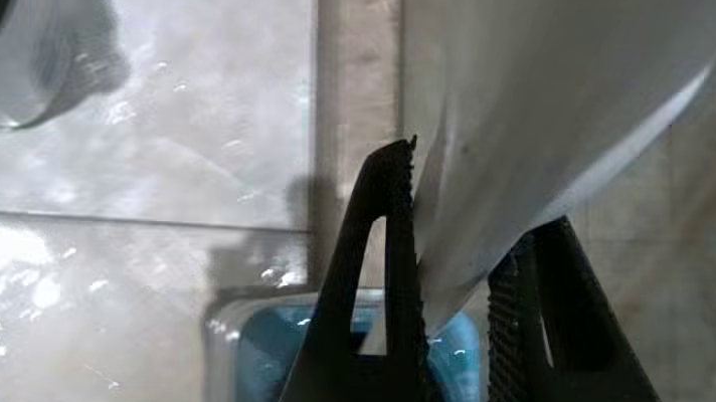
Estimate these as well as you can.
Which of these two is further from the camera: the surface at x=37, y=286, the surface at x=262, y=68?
The surface at x=262, y=68.
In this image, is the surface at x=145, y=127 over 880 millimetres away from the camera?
No.
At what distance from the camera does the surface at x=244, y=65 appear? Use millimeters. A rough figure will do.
423 millimetres.
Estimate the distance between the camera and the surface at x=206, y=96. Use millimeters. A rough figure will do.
414 millimetres.
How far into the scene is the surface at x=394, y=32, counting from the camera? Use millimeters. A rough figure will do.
409 millimetres.
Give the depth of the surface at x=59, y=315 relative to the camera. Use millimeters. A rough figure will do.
371 millimetres.
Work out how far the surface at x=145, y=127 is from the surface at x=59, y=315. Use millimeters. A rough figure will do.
120 millimetres.
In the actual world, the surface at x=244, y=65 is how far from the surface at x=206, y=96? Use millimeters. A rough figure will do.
33 millimetres.
